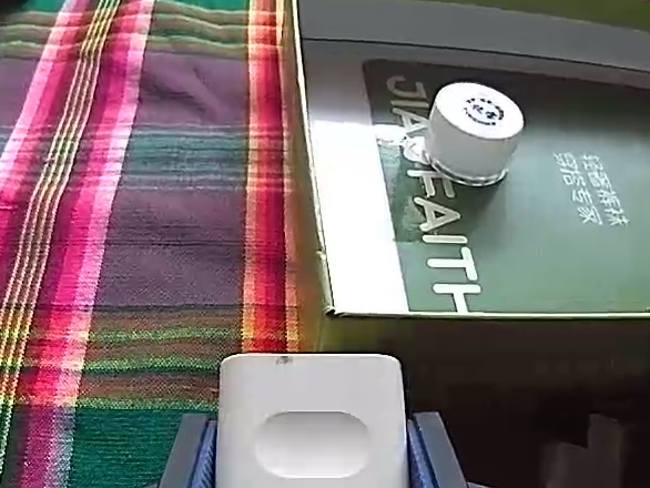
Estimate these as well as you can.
When the white plug adapter is pulled away from the white cap at x=474, y=132, which side of the white plug adapter goes first, right or left?
=> left
If a tool must reach the white cap at x=474, y=132 from the side facing the white plug adapter, is that right or left, from the camera's view?
=> left
If a level laser beam moves downward across the image from its top, which of the white cap at x=474, y=132 or the white plug adapter does it cross first?
=> the white cap
